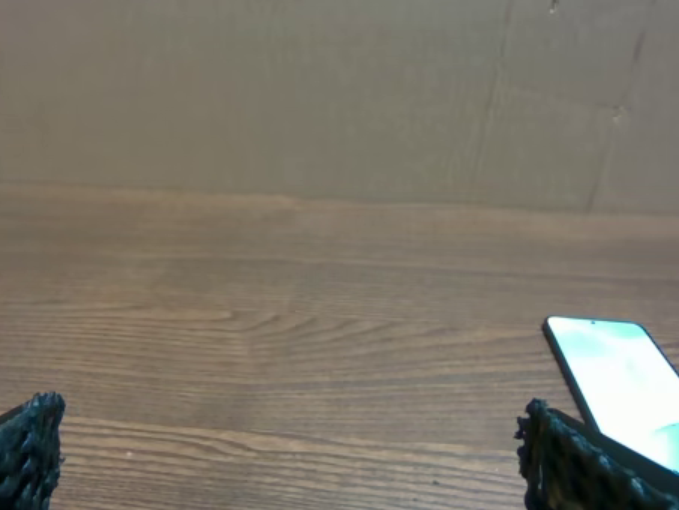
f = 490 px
Please tell me the depth of the surface at (606,149) as seen from the camera. (Unit: centimetres)
Approx. 59.5 cm.
Next, the distance between the surface at (92,153) and the surface at (606,149). (Unit: centimetres)
Approx. 62.6 cm.
Does the camera see the surface at (92,153) from a shorter distance than the surface at (135,312)?
No.
Roughly how far is the surface at (652,62) from the surface at (42,15) in the actual scene? (Unit: centimetres)
Approx. 67.2 cm.
Say the depth of the surface at (42,15). (Unit: centimetres)
Approx. 51.7 cm.
Are the camera and the surface at (654,6) more than 130 cm apart?
No.
Could you estimate how far the surface at (652,62) is from the camera? (Unit: centimetres)
Approx. 55.0 cm.
Tell me the distance from the camera to the surface at (375,171). (Unit: centimetres)
Approx. 60.7 cm.
